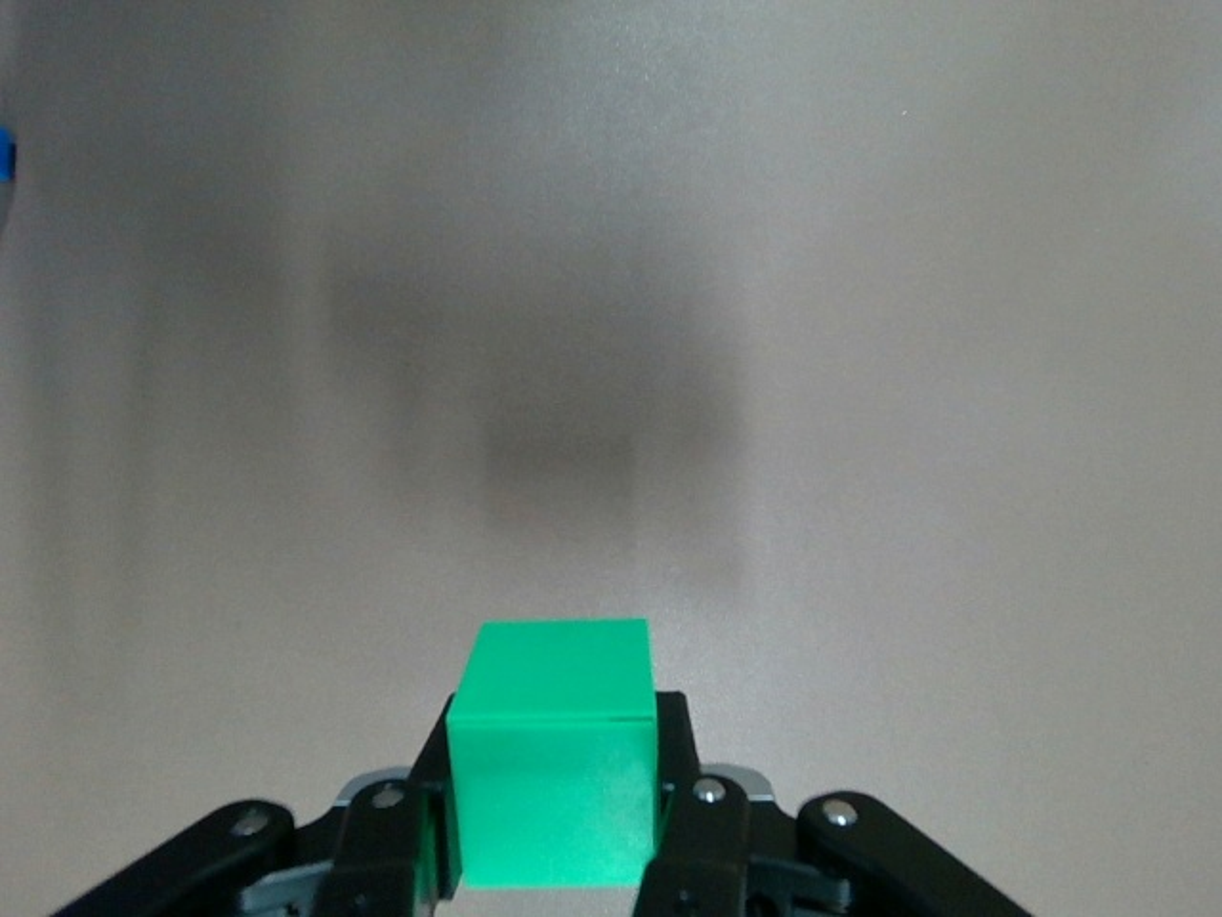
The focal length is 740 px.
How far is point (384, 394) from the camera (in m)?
0.258
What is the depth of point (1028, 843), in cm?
25.9
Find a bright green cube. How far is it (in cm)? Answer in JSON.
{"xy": [554, 711], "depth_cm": 12.4}
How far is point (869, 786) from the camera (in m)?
0.258
